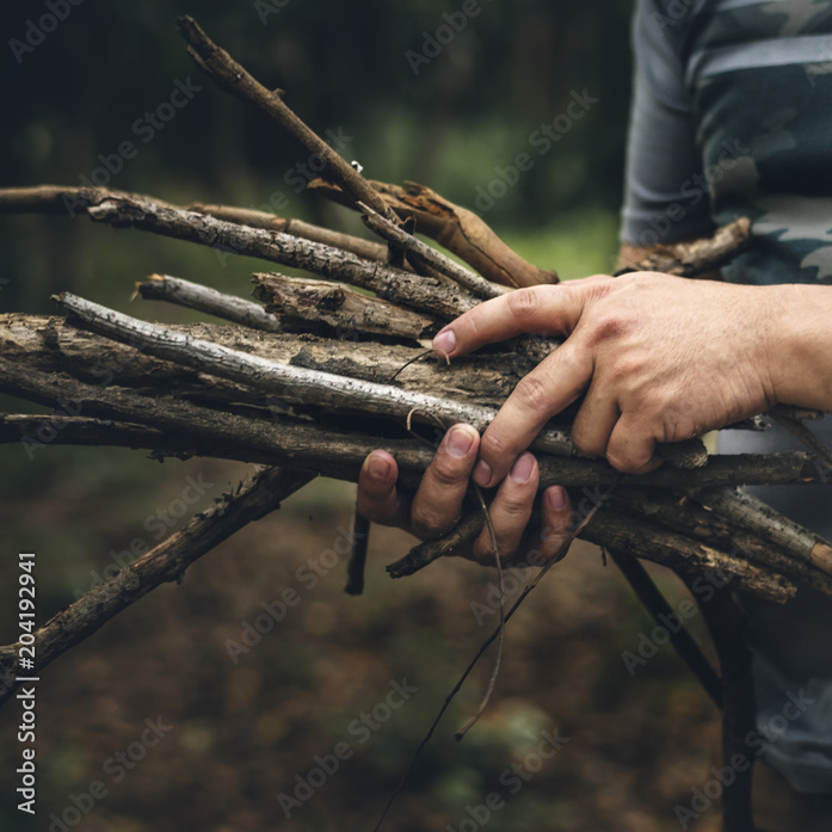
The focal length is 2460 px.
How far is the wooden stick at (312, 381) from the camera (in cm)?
132.7
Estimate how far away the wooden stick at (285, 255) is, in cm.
135.7
